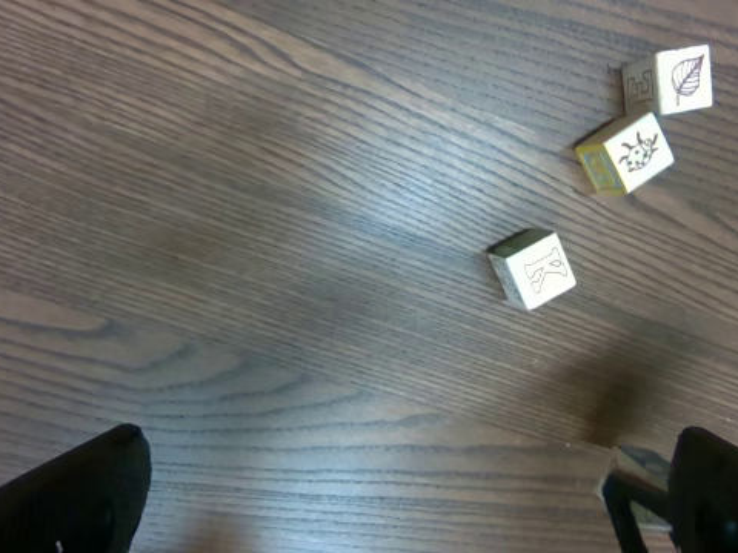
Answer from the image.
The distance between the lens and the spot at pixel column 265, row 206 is 10 inches.
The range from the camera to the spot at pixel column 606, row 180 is 10 inches.
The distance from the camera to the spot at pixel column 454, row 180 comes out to 10 inches.
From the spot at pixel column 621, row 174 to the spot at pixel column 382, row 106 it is 5 inches.
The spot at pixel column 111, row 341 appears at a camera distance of 10 inches.
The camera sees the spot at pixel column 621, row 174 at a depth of 9 inches.
